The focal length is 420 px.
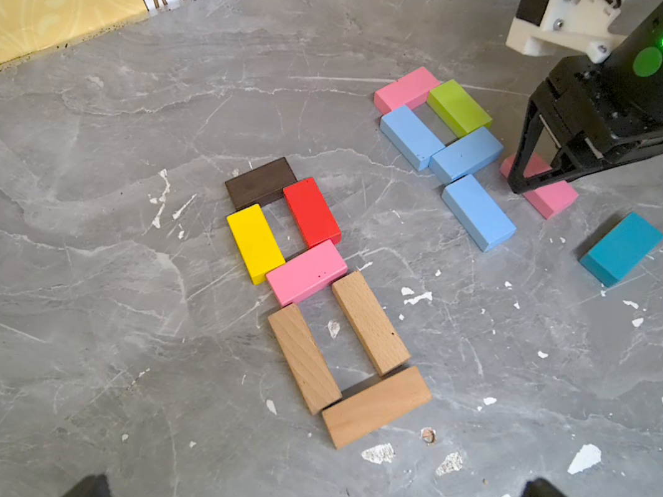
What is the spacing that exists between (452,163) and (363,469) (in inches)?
9.67

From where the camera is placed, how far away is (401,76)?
0.45 metres

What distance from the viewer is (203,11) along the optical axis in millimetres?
497

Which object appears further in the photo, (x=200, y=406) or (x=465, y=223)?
(x=465, y=223)

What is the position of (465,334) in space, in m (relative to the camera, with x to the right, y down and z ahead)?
(0.101, 0.062, 0.323)

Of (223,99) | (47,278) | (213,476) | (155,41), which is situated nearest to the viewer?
(213,476)

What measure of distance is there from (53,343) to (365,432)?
9.86 inches

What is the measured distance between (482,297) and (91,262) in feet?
1.07

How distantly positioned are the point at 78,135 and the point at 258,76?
0.19m

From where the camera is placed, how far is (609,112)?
0.27 meters

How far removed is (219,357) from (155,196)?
16.0 cm

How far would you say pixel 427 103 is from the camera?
42.5 cm

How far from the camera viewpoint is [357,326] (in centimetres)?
31.1

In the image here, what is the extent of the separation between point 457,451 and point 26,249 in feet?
1.26

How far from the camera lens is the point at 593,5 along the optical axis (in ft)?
0.97

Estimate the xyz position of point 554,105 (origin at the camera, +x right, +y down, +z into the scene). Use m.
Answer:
(0.151, -0.091, 0.298)

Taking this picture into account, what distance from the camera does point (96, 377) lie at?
1.000ft

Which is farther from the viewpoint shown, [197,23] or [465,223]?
[197,23]

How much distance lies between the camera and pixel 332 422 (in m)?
0.28

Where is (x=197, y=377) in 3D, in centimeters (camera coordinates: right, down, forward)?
(-10.2, 9.1, 30.6)

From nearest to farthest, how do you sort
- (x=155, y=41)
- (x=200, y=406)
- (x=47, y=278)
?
(x=200, y=406) → (x=47, y=278) → (x=155, y=41)

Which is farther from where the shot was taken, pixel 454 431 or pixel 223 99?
pixel 223 99

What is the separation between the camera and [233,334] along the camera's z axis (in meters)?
0.32
